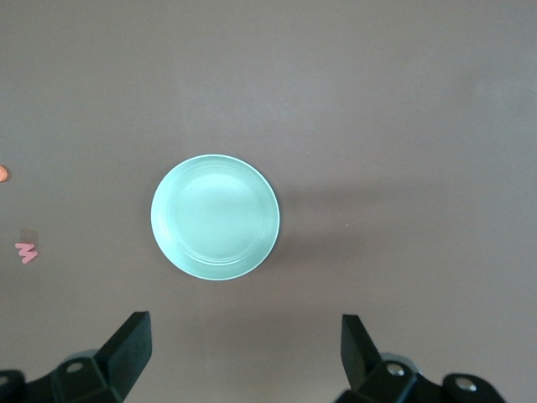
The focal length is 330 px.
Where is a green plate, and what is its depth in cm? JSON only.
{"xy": [216, 217], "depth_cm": 52.1}
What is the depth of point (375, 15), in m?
0.472
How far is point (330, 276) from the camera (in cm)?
53.8
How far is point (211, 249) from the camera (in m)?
0.528
